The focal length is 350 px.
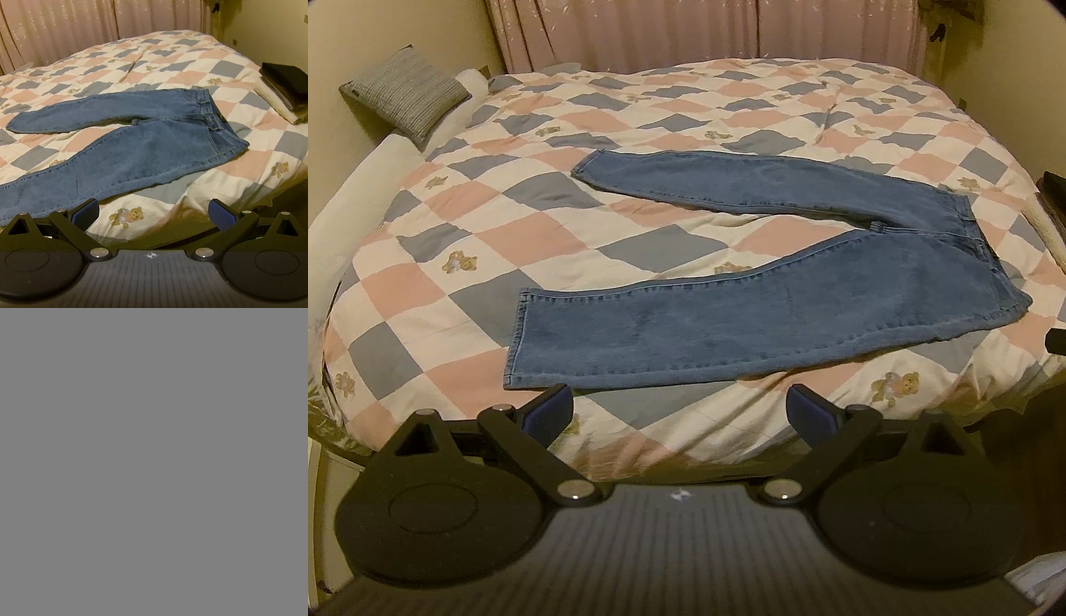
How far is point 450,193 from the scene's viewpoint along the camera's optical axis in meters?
0.68

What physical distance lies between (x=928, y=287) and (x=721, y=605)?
2.012 feet

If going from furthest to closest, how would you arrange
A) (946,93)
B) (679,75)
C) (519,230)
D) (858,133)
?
1. (946,93)
2. (679,75)
3. (858,133)
4. (519,230)

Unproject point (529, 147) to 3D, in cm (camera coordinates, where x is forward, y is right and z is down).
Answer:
(80.1, -38.9, -40.0)

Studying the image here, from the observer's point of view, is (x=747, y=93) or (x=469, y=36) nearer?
(x=747, y=93)

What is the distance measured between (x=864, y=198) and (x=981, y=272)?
290 millimetres

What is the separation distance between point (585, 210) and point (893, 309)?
58.2cm

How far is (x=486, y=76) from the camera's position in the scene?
1.45 metres

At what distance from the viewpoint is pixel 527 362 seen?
0.47 m

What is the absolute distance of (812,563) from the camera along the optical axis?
0.132 ft

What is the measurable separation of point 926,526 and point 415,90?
140.0 centimetres

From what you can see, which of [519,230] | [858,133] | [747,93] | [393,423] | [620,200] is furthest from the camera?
[747,93]

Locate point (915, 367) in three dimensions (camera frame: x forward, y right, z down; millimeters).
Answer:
(416, 334, 93)

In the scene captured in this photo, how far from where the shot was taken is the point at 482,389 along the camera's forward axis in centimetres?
45.2

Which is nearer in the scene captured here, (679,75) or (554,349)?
(554,349)

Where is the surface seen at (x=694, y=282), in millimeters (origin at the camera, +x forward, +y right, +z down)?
(554, 24, -31)

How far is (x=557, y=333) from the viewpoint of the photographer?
1.674 ft

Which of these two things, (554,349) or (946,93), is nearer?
(554,349)

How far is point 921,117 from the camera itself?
2.761ft

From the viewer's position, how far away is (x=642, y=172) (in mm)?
756

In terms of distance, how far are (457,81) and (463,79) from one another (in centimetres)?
21.6

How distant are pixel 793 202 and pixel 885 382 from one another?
0.39 m

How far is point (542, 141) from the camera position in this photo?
0.84 m
